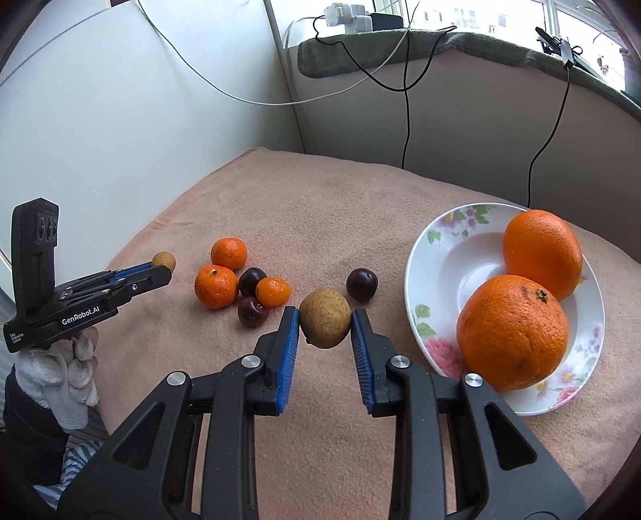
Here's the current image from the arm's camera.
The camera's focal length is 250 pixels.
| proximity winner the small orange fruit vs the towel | The small orange fruit. |
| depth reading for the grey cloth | 27.9 centimeters. |
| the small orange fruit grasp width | 2.9 centimeters. |
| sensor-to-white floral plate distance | 17.8 centimeters. |
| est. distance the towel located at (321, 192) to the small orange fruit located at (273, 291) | 15.5 centimeters. |
